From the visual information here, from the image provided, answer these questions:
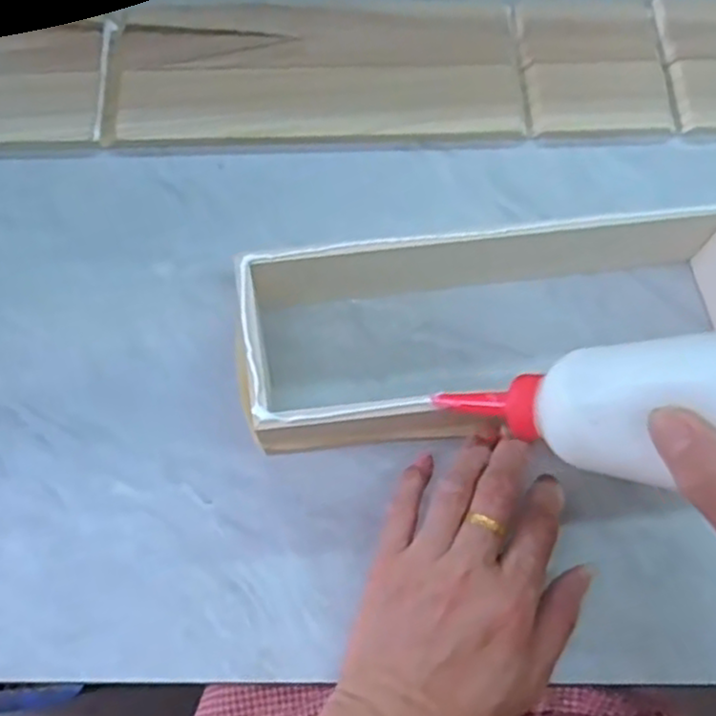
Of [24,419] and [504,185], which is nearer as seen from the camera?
[24,419]

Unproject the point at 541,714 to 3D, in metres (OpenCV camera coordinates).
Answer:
(0.110, 0.213, 0.434)

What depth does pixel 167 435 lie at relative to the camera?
0.41 metres

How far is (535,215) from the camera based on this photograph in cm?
46.8

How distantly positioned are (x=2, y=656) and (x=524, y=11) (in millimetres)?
520

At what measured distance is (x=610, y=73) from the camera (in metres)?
0.50

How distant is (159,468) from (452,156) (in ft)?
0.88

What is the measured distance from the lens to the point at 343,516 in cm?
39.6

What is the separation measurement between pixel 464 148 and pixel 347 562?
0.28 m

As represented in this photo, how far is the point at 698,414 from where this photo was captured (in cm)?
26.5

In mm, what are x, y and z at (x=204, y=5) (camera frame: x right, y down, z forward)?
(-108, -250, 514)

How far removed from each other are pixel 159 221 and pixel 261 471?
6.83 inches

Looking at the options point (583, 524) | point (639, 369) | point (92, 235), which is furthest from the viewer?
point (92, 235)

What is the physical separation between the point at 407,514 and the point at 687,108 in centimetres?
33.7

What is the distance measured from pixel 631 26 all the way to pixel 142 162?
354 millimetres

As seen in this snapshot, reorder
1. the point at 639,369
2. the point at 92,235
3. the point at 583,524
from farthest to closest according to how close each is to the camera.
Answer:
the point at 92,235 → the point at 583,524 → the point at 639,369

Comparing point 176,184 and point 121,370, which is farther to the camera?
point 176,184

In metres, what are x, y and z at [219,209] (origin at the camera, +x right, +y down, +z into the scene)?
(-0.089, -0.095, 0.463)

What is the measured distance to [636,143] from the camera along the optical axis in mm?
481

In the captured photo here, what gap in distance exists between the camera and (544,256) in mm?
445

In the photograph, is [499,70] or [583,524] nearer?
[583,524]

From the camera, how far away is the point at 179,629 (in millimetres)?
377

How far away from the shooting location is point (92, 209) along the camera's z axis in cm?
46.2
